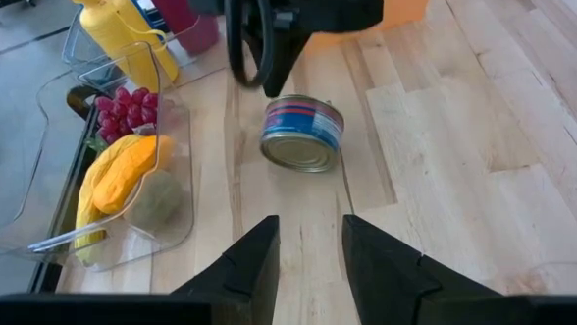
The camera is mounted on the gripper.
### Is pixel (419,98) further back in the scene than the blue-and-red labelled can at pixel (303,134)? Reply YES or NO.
YES

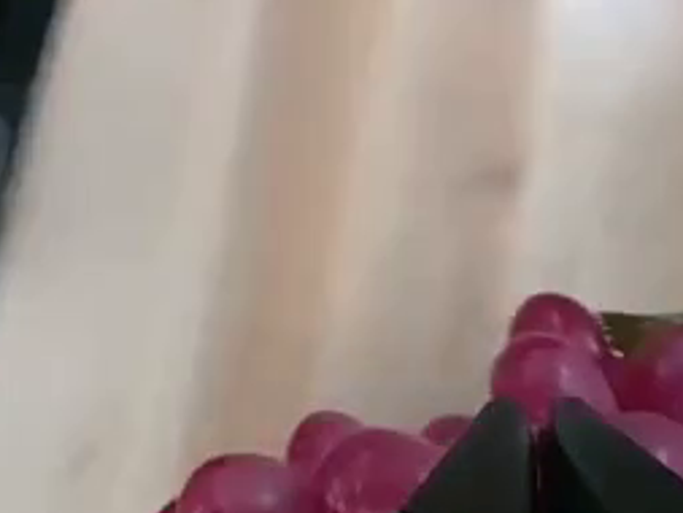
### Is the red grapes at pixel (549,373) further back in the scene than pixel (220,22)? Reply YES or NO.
NO

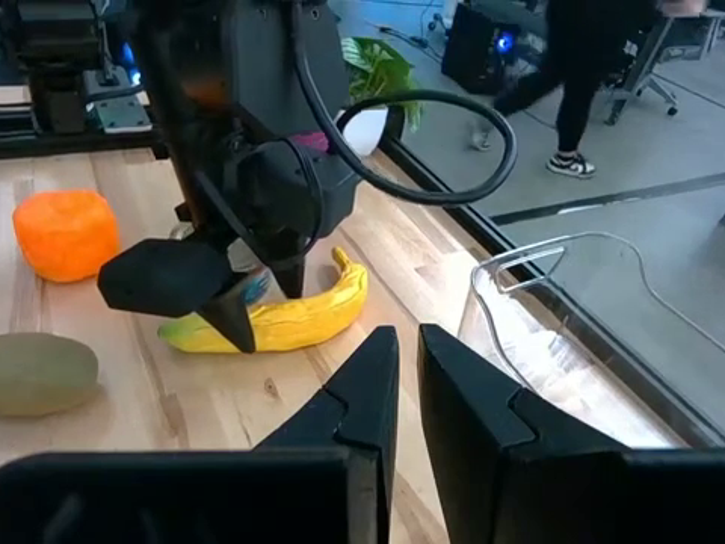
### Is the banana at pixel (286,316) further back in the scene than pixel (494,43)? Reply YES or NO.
NO

